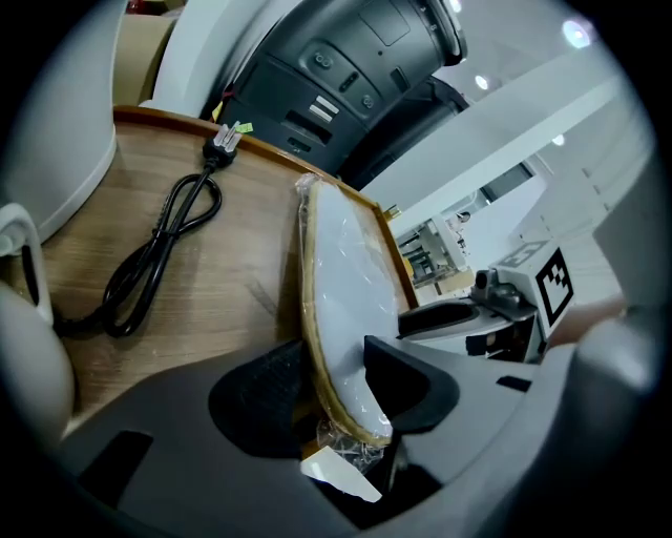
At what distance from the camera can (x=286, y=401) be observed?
0.071 m

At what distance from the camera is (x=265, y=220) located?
13.9 cm

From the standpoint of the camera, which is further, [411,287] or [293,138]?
[293,138]

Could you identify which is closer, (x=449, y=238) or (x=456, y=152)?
(x=456, y=152)

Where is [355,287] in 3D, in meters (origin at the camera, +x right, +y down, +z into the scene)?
(0.017, 0.019, 0.127)

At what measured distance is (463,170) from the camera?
42.1 cm

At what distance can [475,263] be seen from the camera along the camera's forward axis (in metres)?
3.925

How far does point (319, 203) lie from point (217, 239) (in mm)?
93

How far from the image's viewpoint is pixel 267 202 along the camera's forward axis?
14.7 centimetres

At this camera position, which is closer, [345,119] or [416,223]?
[345,119]

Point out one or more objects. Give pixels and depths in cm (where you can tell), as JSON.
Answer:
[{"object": "slippers", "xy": [347, 283], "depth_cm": 12.4}, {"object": "cord", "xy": [159, 257]}]

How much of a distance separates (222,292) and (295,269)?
0.214ft

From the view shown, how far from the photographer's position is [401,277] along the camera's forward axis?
0.911 ft

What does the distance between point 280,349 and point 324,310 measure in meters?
0.040

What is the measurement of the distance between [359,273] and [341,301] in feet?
0.106

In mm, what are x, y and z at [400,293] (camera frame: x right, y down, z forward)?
(115, 51, 261)

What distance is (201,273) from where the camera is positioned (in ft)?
0.291

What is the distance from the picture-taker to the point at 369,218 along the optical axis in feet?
0.976
